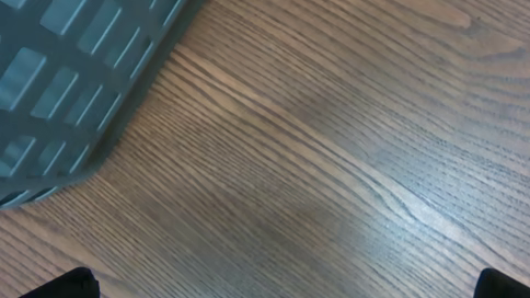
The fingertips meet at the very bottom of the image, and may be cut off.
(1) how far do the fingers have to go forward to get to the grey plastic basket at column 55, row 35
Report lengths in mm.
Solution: 77
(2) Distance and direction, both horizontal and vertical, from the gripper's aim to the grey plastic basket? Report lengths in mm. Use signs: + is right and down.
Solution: [-89, -56]
